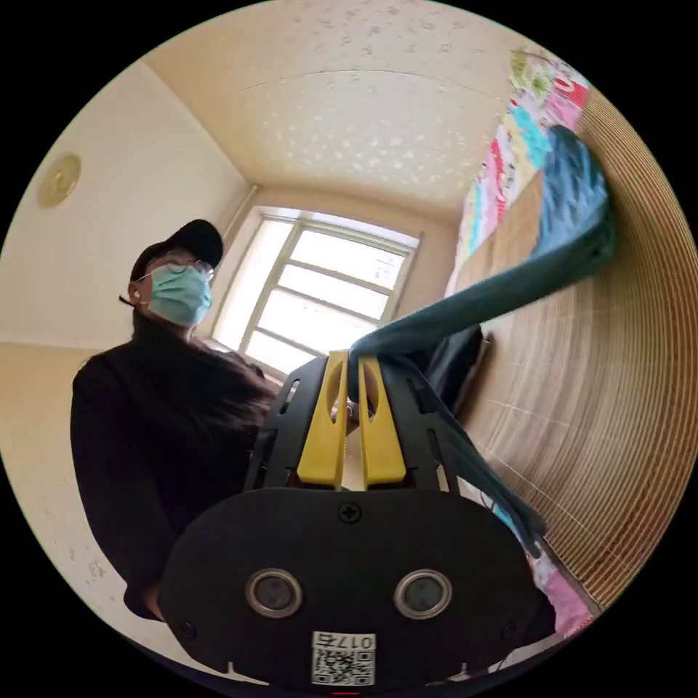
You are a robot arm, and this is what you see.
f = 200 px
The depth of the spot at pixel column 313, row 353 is 2.10 m.
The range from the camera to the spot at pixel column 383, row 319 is 2.04 m.
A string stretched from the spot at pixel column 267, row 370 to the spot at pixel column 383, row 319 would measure 1.35 m.
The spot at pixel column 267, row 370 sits 2.10 m from the camera.
